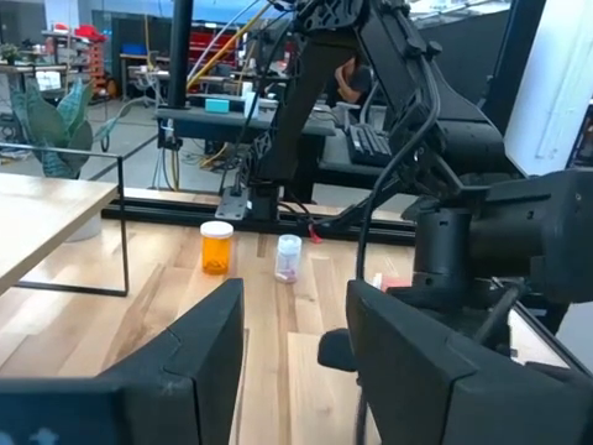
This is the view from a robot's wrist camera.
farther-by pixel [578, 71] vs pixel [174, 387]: 325.6 centimeters
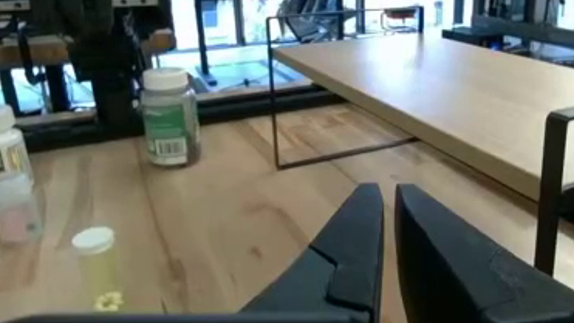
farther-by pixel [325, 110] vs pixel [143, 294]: 41.3 centimeters
